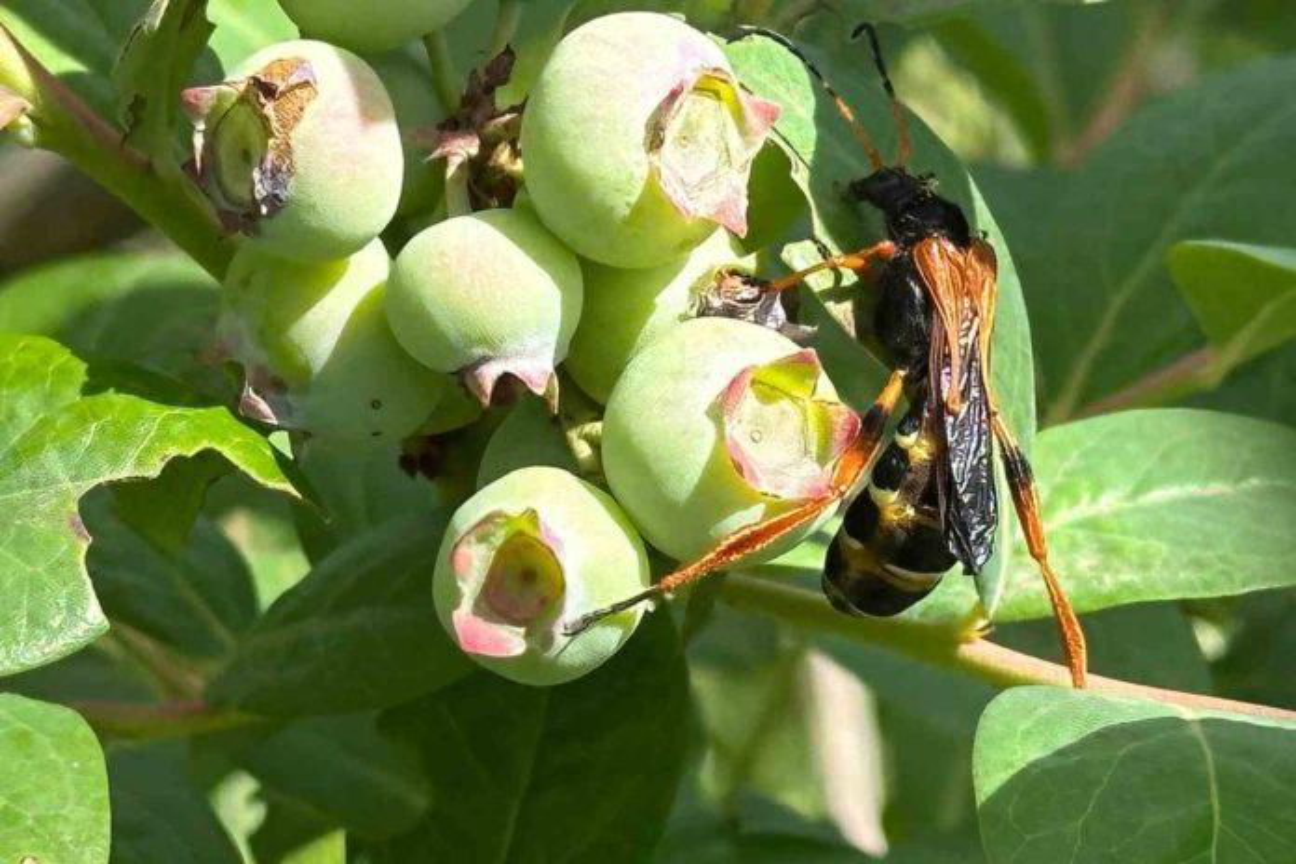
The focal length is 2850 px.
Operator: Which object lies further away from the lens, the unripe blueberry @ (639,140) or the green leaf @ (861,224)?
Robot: the green leaf
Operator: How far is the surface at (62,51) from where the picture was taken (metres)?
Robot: approx. 0.149 metres
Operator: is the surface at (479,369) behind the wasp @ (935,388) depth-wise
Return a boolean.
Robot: false
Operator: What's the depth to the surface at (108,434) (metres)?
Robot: approx. 0.129 metres
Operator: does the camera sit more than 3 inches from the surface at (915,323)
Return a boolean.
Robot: true
